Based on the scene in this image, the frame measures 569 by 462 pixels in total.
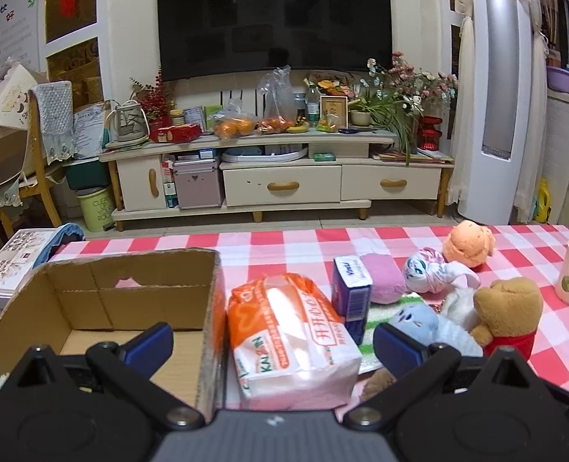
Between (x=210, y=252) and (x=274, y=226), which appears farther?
(x=274, y=226)

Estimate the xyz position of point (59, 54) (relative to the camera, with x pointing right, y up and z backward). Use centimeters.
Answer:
(-130.7, 108.4, -123.5)

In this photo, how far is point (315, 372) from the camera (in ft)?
0.659

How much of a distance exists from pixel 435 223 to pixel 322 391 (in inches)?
56.92

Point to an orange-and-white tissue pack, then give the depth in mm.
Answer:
[289, 344], 213 mm

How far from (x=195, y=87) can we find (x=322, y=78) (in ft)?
2.109

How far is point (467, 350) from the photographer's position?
20.7 centimetres

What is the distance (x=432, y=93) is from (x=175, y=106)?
1.316 meters

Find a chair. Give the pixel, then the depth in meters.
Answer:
[27,162], 1.092 meters

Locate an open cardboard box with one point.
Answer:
[123,290]

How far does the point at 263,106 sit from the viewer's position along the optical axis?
1.469m

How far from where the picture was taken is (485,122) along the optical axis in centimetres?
119.8

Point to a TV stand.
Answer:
[276,170]

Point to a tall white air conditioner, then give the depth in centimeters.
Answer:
(495, 87), 109.5 centimeters

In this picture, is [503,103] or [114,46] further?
[114,46]

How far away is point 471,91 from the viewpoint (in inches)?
45.91

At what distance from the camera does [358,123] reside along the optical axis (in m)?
1.402

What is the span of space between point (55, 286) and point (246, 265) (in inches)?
10.04

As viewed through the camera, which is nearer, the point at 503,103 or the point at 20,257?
the point at 20,257

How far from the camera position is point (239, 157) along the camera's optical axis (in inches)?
53.36

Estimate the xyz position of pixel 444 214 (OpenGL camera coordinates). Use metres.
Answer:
(0.855, 0.100, -1.495)

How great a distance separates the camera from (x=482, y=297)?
0.236m
